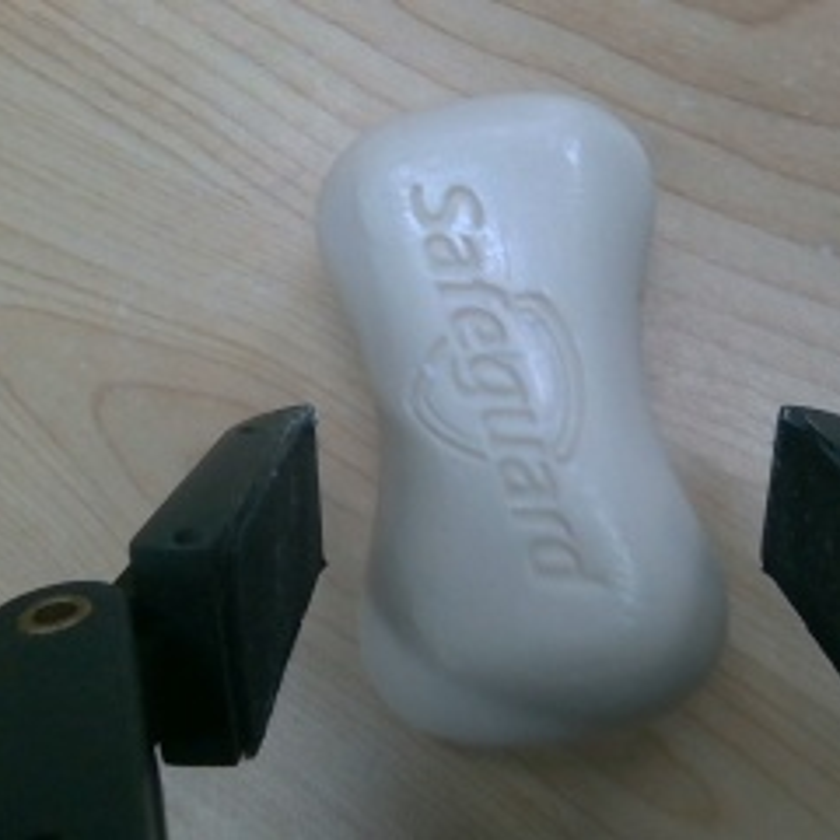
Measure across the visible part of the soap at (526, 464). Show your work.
Real span ≈ 8.8 cm
Opposite edges: (489, 100), (555, 741)
Span in pixels = sqrt((555 - 489)^2 + (741 - 100)^2) = 644 px
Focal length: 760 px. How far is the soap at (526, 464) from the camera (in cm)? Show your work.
Depth = focal length * real span / span in pixels = 760 * 8.8 / 644 = 10.4 cm
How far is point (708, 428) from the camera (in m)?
0.125
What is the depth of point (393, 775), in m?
0.122
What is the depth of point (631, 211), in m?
0.108
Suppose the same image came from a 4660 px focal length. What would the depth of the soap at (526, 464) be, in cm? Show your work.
Depth = focal length * real span / span in pixels = 4660 * 8.8 / 644 = 63.7 cm
